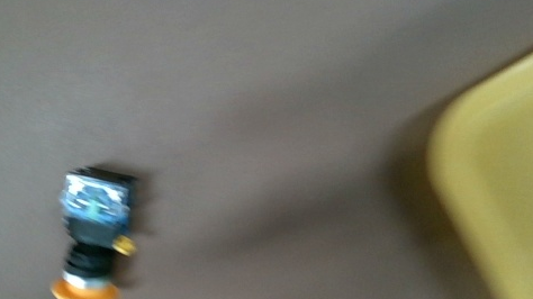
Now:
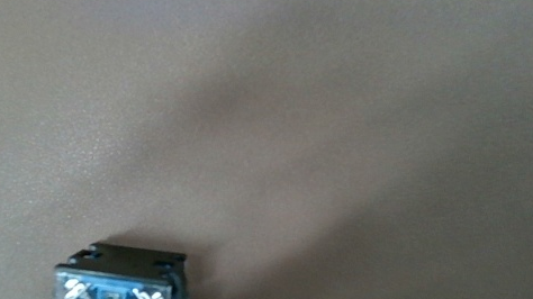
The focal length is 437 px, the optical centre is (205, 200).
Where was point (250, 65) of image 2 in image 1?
[179, 80]
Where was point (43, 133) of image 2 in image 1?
[64, 102]
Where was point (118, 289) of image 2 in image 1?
[100, 187]
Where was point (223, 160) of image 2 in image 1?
[161, 128]
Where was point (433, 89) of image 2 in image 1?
[270, 103]
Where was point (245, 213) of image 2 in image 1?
[171, 157]
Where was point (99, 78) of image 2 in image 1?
[99, 76]
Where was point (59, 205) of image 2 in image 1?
[69, 143]
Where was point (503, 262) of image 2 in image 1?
[298, 196]
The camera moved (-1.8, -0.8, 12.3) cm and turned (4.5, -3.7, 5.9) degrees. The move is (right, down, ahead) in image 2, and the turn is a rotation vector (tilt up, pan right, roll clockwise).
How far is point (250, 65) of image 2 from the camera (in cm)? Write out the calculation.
In image 1: (179, 80)
Lens distortion: small
With the camera's turn undone = (179, 80) rotated by (-4.5, 3.7, -5.9) degrees = (197, 118)
Shift in x = 197 - 250 = -53 px
Pixels from centre = 197 - 205 = -8 px
Depth = (focal length * move right - pixels from centre * move ahead) / shift = (437 * (-1.8) - (-8) * 12.3) / (-53) = (-786.6 - (-98.4)) / (-53) = -688.2 / (-53) = 13.0 cm
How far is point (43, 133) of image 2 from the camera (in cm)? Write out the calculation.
In image 1: (64, 102)
Lens distortion: small
With the camera's turn undone = (64, 102) rotated by (-4.5, 3.7, -5.9) degrees = (89, 152)
Shift in x = 89 - 43 = 46 px
Pixels from centre = 89 - 205 = -116 px
Depth = (focal length * move right - pixels from centre * move ahead) / shift = (437 * (-1.8) - (-116) * 12.3) / 46 = (-786.6 - (-1426.8)) / 46 = 640.2 / 46 = 13.9 cm
